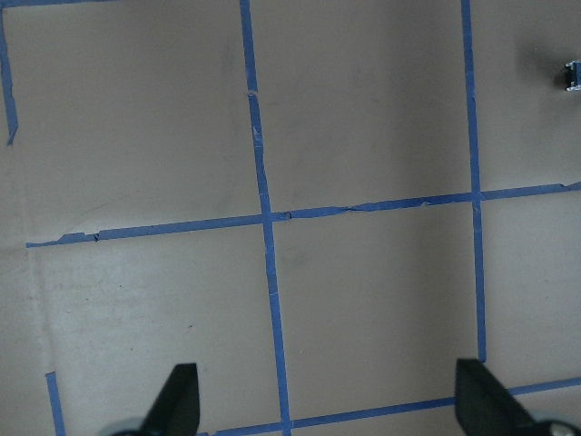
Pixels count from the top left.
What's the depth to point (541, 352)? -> 508 mm
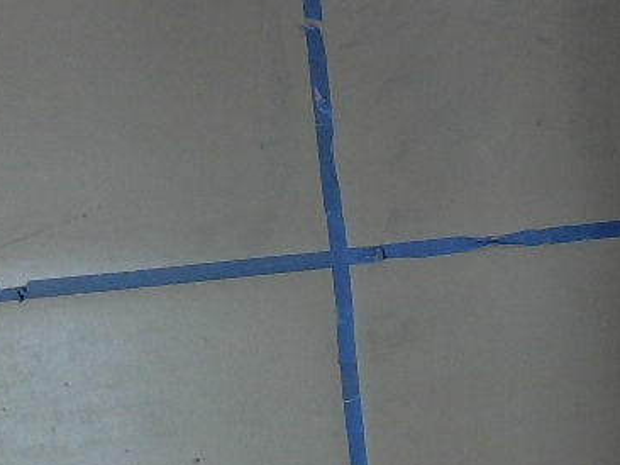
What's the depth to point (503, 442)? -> 466 mm
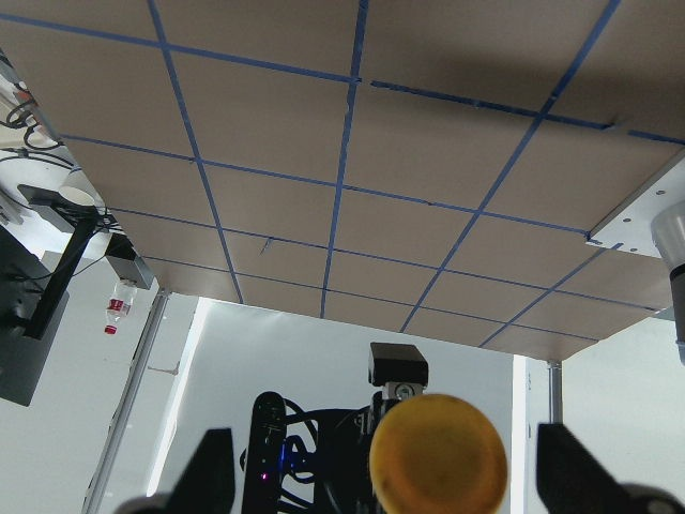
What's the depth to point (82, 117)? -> 768 mm
